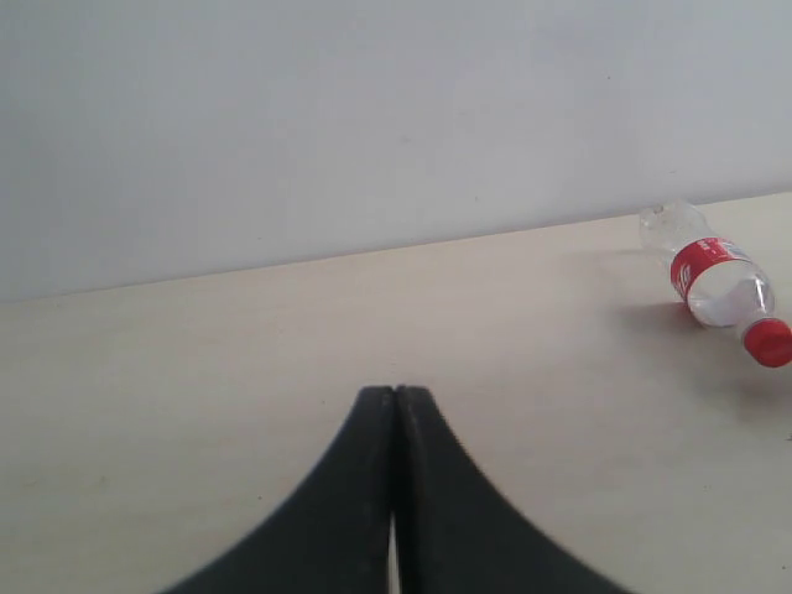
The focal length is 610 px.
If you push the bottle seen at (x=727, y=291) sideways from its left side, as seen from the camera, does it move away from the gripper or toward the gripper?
away from the gripper
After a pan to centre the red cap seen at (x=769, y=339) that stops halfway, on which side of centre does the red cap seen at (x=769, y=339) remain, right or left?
right
